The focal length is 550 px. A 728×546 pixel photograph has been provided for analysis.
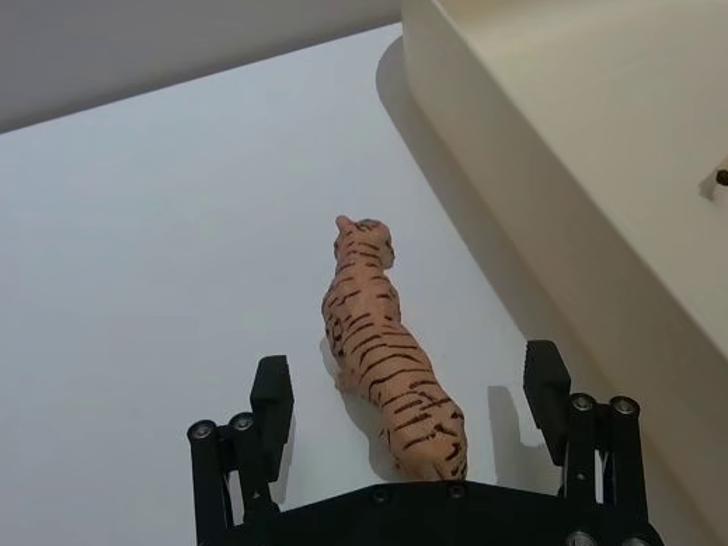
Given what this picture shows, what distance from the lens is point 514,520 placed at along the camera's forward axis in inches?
4.77

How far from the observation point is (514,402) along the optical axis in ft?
0.73

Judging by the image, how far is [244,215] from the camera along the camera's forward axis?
0.26 m

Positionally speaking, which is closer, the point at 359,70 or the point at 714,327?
the point at 714,327

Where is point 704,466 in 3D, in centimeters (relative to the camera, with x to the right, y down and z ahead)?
(10.8, 6.1, 17.1)

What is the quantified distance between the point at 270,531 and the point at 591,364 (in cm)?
14.8

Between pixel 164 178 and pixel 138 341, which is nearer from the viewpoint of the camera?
pixel 138 341

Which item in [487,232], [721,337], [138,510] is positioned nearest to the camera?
[138,510]

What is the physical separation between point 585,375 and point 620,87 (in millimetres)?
159

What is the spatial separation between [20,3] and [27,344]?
5.57 inches

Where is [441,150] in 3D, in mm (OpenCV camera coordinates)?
(40, -62, 281)

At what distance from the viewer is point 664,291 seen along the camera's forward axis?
150 millimetres

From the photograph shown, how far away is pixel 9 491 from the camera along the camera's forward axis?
19.7 cm

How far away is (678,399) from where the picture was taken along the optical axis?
0.17 metres

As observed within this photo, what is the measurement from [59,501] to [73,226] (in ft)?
0.38

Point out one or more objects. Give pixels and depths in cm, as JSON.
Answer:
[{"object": "tiger", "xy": [386, 364], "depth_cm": 17.2}]

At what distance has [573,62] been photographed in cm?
28.9

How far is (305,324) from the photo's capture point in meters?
0.23
